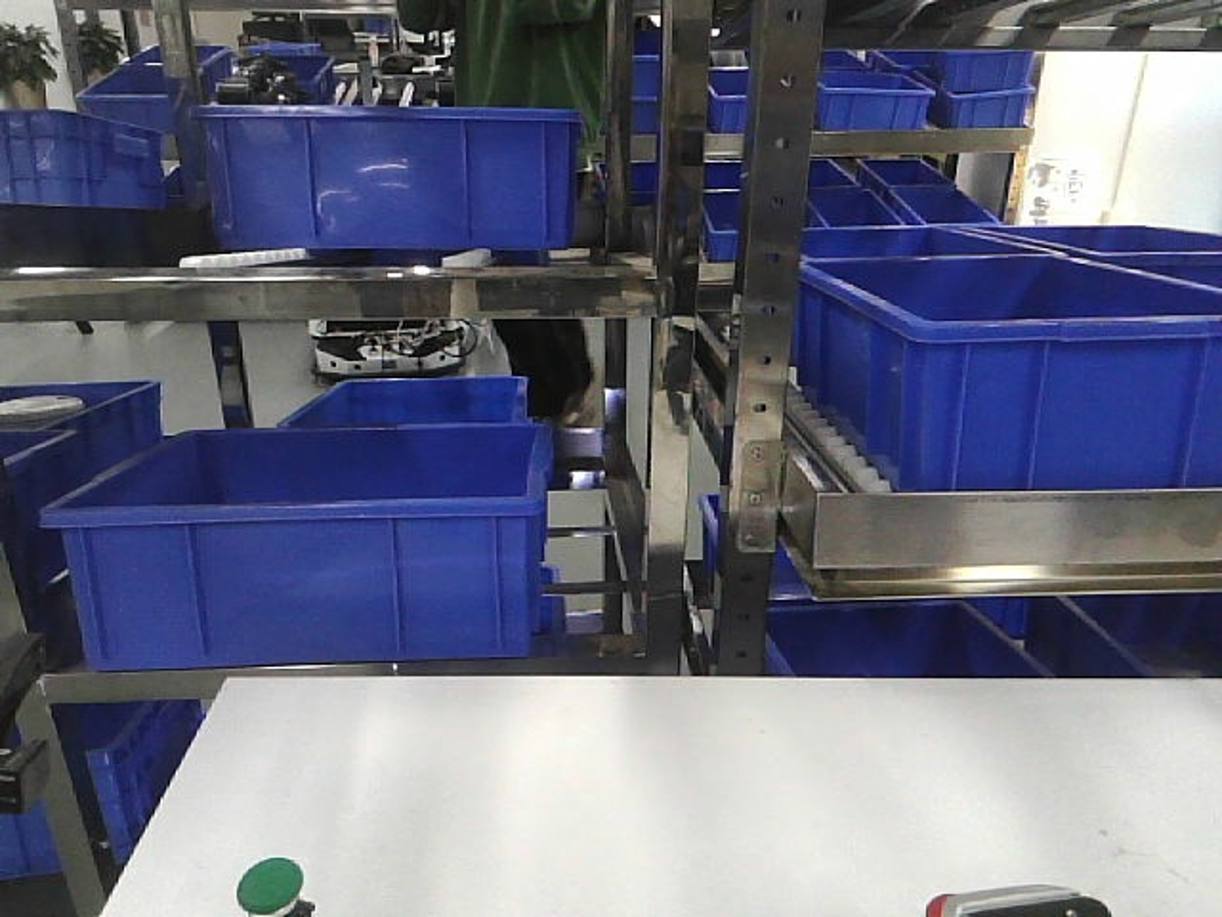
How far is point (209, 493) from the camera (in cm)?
123.9
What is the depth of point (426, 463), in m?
1.226
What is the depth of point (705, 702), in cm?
83.3
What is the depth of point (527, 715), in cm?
81.4
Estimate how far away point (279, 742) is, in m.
0.789
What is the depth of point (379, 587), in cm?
92.9
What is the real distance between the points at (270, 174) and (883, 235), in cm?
104.6
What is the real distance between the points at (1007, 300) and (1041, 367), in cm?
47.2
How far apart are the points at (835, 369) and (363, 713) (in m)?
0.626
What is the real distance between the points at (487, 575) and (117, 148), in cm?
85.2
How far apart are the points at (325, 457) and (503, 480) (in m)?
0.236
